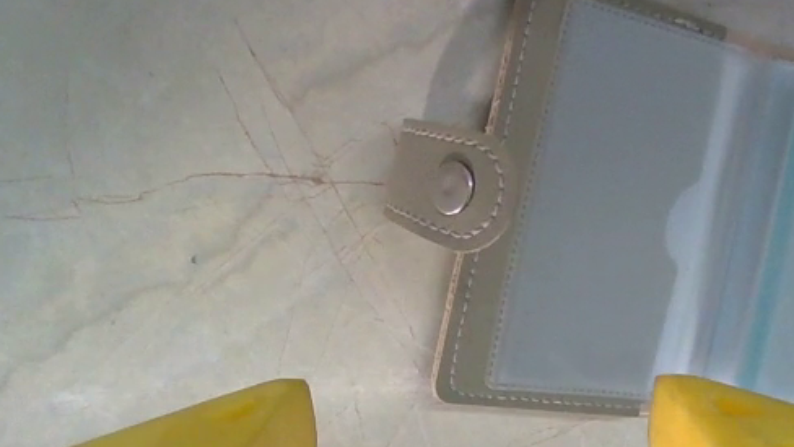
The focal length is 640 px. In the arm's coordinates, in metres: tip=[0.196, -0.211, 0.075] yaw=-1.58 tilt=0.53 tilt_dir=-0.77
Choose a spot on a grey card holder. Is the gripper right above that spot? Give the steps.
Grey card holder: pixel (674, 200)
Spot straight below the gripper: (384, 304)
Error right in the picture ~ 0.073 m
Error up in the picture ~ 0.022 m
Picture right, in the arm's axes = (cos(yaw), sin(yaw)) = (cos(-1.58), sin(-1.58)) = (-0.009, -1.000)
Picture up, in the arm's axes = (-sin(yaw), cos(yaw)) = (1.000, -0.009)
Move = error right * picture right + error up * picture up = 0.073 * (-0.009, -1.000) + 0.022 * (1.000, -0.009) = (0.021, -0.073) m
New position = tip + move = (0.196, -0.211) + (0.021, -0.073) = (0.217, -0.284) m
Length of the move = sqrt(0.021**2 + (-0.073)**2) = 0.076 m
Lined up (within 0.02 m)? 0.076 >= 0.02, so no
